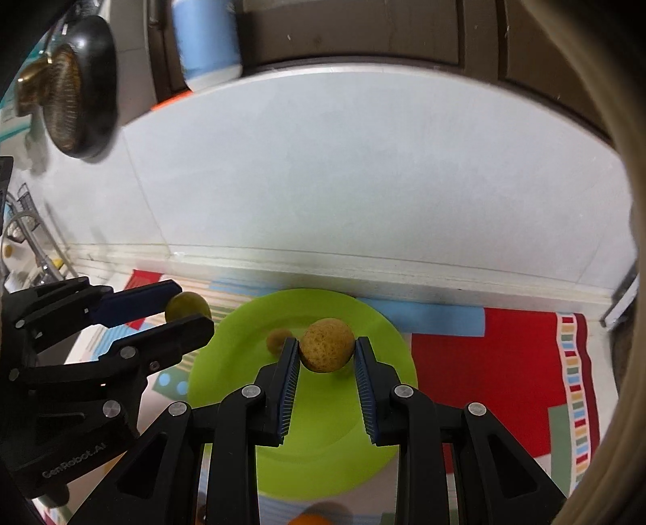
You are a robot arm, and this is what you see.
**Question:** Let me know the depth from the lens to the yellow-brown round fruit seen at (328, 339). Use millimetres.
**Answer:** Maybe 110 mm.

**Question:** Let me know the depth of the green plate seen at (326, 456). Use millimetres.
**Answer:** Maybe 167 mm.

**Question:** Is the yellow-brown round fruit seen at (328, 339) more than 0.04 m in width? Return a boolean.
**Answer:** false

